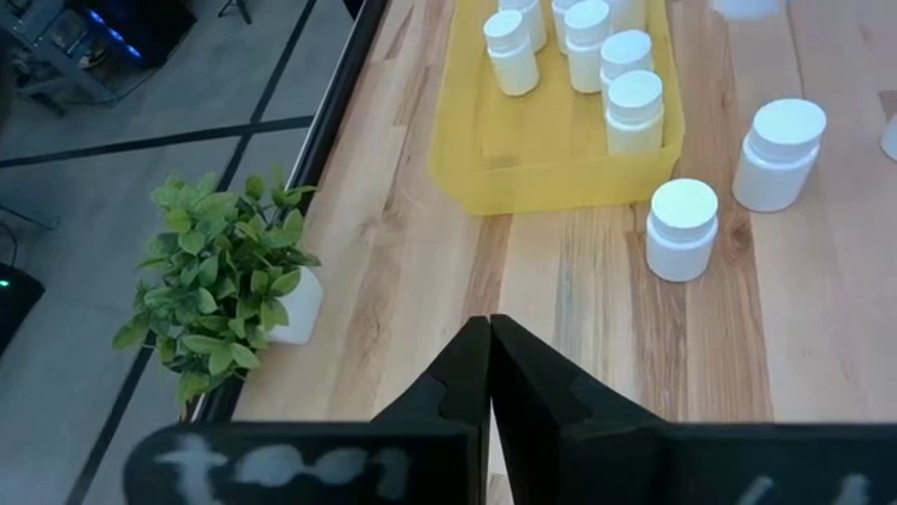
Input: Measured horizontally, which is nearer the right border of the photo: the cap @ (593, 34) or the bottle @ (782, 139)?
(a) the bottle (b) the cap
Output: (a) the bottle
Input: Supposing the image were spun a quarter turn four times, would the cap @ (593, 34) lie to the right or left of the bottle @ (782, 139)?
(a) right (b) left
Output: (b) left
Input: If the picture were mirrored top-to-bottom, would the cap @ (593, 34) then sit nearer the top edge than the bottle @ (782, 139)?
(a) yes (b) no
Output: (b) no
